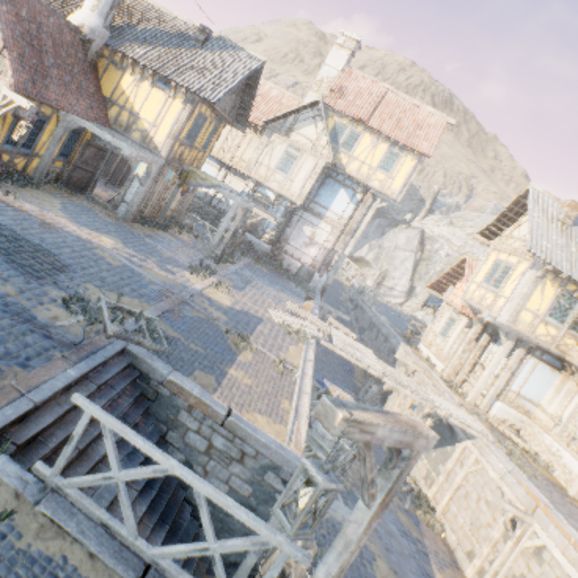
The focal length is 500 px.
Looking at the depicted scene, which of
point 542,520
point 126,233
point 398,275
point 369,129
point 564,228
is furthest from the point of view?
point 398,275

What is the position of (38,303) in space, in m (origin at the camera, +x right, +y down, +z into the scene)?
(-4.92, 0.26, 9.44)

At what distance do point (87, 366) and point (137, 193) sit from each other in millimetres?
12119

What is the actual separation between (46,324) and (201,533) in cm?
515

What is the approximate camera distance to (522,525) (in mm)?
16909

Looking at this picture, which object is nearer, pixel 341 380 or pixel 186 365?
pixel 186 365

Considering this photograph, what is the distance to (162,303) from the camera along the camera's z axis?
43.9 feet

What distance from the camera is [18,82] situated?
12.9 metres

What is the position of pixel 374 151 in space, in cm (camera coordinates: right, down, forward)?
(485, -817, 2914)

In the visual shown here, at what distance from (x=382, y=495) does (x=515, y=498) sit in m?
14.4

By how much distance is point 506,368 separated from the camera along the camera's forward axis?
24064 mm

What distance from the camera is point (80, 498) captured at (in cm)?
582

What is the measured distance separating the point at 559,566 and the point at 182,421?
11.3 m

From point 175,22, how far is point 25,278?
52.2 ft

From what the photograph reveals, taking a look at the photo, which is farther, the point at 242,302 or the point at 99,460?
the point at 242,302

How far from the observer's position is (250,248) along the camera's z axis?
94.9 ft

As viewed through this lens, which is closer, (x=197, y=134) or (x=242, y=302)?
(x=242, y=302)

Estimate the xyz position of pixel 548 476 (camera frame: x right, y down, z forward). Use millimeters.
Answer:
(9263, 6509, 21378)

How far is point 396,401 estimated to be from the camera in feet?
90.5

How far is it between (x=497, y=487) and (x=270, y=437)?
11430mm

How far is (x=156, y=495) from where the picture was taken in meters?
9.65

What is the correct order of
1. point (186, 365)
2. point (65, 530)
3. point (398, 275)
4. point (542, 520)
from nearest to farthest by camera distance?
point (65, 530) → point (186, 365) → point (542, 520) → point (398, 275)

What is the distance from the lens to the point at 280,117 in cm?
2870
